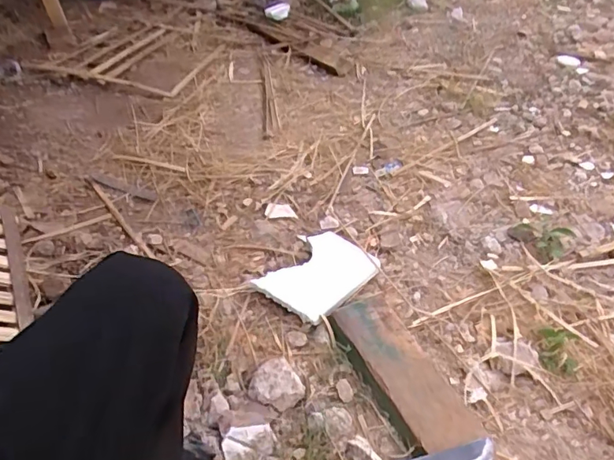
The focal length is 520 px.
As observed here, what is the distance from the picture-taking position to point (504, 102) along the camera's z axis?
189.0cm

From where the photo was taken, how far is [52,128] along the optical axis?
165.5 centimetres

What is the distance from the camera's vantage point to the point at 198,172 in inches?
56.77

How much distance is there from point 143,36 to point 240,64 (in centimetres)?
49.3

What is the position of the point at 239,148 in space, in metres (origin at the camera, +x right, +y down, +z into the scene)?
(-0.203, -0.244, 1.559)

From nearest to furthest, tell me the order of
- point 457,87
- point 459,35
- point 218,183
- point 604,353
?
1. point 604,353
2. point 218,183
3. point 457,87
4. point 459,35

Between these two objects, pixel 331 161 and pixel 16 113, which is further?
pixel 16 113

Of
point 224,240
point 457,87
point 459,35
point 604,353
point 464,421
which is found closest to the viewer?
point 464,421

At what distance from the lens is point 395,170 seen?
1478 mm

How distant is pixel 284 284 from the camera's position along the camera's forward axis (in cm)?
105.8

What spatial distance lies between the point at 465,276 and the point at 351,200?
362mm

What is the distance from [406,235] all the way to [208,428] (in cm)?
65.4

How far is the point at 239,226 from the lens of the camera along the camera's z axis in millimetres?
1268

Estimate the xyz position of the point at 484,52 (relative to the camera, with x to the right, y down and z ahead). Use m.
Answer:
(0.782, -0.784, 2.298)

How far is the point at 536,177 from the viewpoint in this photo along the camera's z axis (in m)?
1.518

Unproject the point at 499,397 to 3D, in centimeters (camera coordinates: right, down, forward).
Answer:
(34.2, 29.8, 92.7)

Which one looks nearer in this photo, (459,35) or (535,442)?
(535,442)

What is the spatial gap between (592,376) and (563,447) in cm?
15.7

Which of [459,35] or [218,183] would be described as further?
[459,35]

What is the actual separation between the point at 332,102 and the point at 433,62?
60.6 centimetres

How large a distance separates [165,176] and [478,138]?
0.995 metres

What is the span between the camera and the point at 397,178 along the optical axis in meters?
1.451

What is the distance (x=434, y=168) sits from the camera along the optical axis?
1.522m
